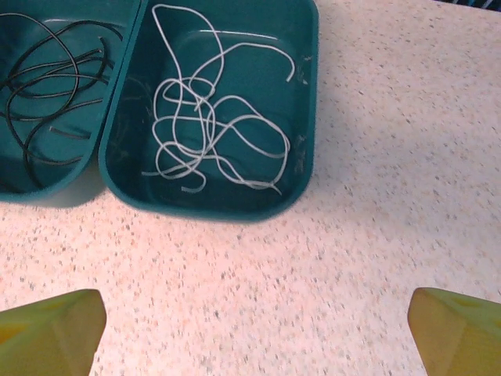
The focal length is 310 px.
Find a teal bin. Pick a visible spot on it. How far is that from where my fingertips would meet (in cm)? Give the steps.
Where the fingertips would meet: at (256, 305), depth ≈ 9.3 cm
Teal bin: at (282, 23), depth ≈ 32.4 cm
Ahead = object depth − fingertip depth = 32.4 − 9.3 = 23.1 cm
Right of the fingertips ≈ 3.2 cm
Down from the fingertips ≈ -21.3 cm
Distance = √(ahead² + right² + down²) = √(23.1² + 3.2² + (-21.3)²) = 31.6 cm
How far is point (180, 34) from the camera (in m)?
0.336
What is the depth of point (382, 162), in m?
0.305
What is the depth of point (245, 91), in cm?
32.5
